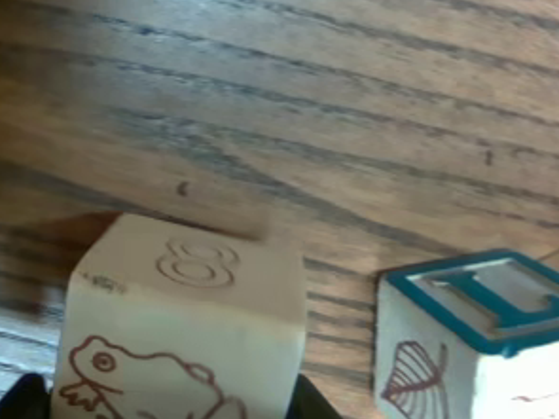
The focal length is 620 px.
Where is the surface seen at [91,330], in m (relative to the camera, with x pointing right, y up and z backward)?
(-0.025, -0.016, -0.079)

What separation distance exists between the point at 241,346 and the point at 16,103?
0.166 ft

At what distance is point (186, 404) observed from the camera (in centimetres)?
8.2

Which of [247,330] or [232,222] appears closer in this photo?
[247,330]

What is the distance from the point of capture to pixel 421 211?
0.408 feet

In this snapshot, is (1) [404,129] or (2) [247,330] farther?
(1) [404,129]

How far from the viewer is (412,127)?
118 mm

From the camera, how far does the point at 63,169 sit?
0.318 feet

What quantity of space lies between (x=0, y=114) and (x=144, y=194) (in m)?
0.027

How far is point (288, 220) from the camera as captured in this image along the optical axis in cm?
11.5

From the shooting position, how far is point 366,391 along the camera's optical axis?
135mm

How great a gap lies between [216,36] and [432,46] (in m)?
0.039

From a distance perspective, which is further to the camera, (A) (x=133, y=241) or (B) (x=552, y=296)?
(B) (x=552, y=296)

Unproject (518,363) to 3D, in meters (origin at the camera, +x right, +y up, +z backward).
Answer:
(0.035, -0.023, -0.101)

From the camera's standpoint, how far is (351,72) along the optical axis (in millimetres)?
110

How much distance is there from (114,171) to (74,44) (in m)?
0.022

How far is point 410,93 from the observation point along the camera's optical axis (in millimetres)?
115

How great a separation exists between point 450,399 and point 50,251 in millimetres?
70

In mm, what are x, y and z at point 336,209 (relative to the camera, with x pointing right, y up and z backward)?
(10, 0, -118)

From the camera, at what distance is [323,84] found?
109 mm

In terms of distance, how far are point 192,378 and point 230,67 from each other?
0.050 m
